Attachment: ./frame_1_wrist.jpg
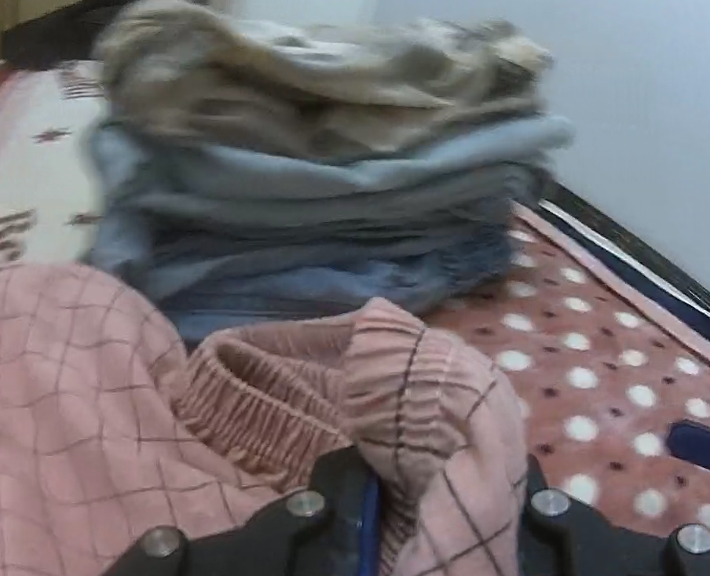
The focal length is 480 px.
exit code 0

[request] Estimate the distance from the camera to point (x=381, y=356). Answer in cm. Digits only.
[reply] 8.9
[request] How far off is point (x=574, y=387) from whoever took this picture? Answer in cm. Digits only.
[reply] 26.5
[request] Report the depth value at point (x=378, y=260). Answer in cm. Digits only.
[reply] 26.7
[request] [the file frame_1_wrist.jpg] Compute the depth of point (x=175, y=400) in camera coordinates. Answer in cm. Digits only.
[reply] 15.4
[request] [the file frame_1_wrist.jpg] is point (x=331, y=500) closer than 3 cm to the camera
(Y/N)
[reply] N
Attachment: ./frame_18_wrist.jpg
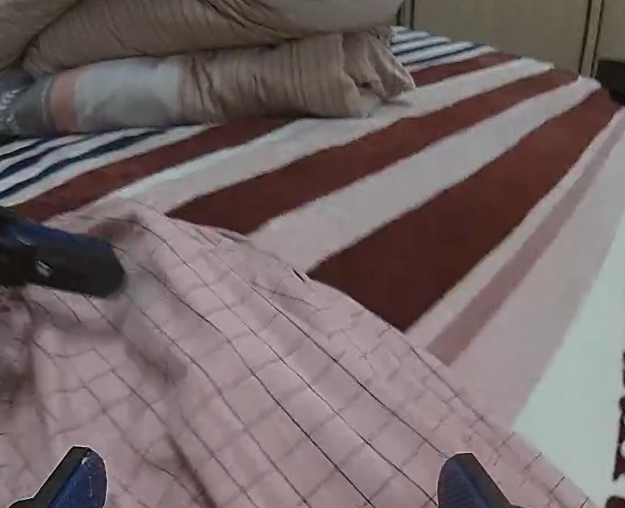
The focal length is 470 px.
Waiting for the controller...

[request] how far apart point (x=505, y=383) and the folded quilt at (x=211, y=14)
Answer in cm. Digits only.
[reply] 48.7
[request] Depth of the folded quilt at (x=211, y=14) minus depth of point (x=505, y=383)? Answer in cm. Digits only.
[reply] 27.0
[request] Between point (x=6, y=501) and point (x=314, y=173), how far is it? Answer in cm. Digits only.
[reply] 34.5
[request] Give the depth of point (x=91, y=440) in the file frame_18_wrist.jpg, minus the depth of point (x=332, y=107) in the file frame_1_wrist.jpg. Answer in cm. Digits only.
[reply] -7.9
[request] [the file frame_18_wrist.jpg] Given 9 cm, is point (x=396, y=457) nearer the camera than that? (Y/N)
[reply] N
